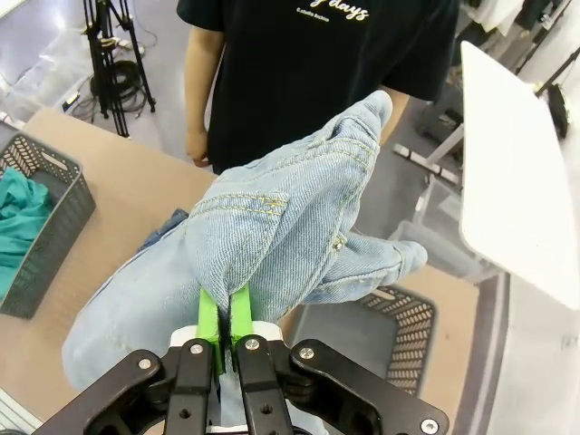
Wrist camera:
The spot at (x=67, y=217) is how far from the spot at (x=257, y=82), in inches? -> 16.5 inches or so.
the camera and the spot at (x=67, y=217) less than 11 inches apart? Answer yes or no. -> No
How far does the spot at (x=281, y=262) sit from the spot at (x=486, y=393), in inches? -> My estimate is 76.6 inches.
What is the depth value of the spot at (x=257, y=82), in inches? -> Around 22.2 inches.
